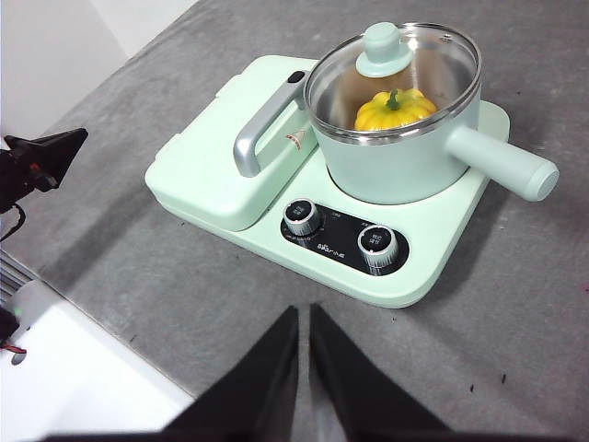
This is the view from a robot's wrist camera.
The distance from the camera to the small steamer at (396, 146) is 33.9 cm.
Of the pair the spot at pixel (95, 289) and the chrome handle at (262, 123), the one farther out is the spot at pixel (95, 289).
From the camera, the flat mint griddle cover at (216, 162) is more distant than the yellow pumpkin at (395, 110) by 6.6 cm.
